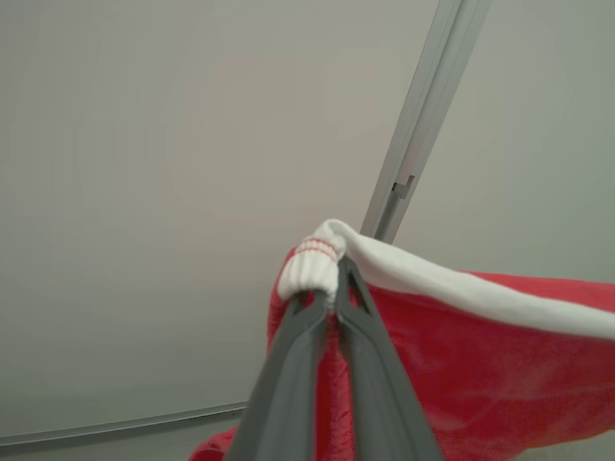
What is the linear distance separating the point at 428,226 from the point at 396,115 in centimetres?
18.4

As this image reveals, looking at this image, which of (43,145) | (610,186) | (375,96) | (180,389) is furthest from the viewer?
(610,186)

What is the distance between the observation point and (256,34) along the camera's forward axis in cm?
26.1

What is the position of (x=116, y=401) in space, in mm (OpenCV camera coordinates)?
(-242, 217, 421)

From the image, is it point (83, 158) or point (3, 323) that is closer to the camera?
point (83, 158)

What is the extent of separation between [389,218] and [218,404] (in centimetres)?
37.5

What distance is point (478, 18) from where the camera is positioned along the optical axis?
31.1cm

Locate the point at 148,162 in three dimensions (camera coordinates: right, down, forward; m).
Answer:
(-0.140, -0.061, 0.288)

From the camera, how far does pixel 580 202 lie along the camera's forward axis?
1.707ft

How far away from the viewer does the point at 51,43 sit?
0.227 metres

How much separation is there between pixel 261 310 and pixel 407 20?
369mm

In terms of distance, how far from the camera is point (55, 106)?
9.72 inches

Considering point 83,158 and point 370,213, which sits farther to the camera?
point 370,213

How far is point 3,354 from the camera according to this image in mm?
339

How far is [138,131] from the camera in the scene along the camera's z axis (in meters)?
0.273

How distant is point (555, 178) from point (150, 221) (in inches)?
22.70

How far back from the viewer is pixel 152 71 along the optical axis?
25.3 centimetres
